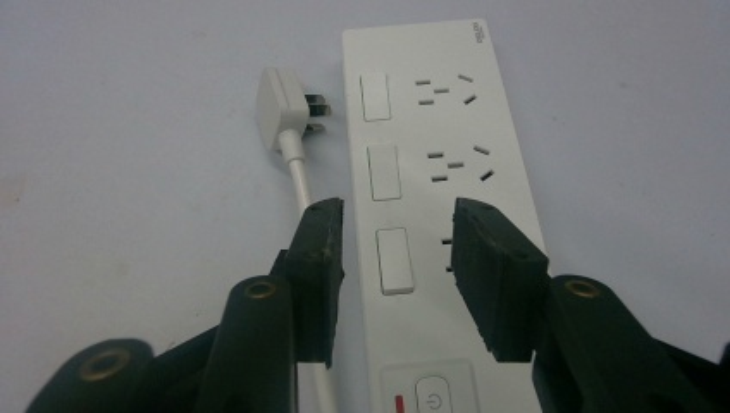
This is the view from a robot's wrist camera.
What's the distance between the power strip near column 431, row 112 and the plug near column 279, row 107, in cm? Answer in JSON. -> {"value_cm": 7.7}
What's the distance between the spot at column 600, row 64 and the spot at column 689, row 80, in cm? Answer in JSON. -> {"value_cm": 5.3}
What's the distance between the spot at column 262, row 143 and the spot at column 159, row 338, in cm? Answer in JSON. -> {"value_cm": 11.6}
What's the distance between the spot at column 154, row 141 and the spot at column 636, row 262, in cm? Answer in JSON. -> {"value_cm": 27.5}
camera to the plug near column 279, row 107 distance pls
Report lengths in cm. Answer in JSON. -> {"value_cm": 18.3}
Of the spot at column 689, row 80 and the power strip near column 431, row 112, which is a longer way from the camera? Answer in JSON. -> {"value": "spot at column 689, row 80"}
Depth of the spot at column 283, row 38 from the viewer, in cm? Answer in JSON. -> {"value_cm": 24.6}
